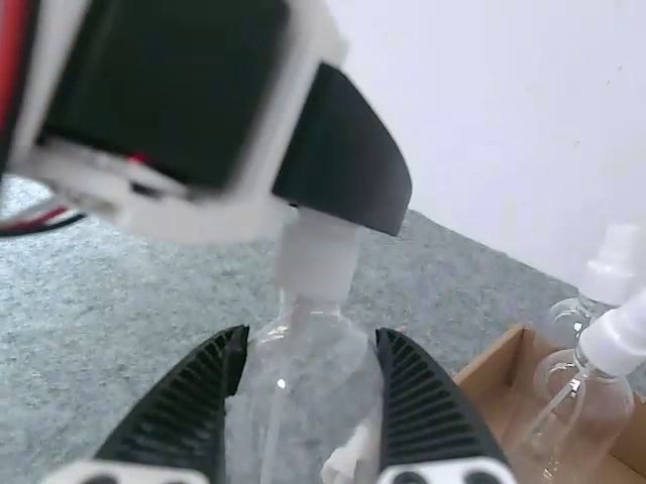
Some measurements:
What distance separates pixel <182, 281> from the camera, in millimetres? about 379 millimetres
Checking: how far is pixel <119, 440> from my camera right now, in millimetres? about 81 millimetres
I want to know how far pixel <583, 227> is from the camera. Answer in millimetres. about 424 millimetres
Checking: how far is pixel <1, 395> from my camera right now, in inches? about 10.6 inches
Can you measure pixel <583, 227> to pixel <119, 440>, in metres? about 0.439 metres
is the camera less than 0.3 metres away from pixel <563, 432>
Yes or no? yes
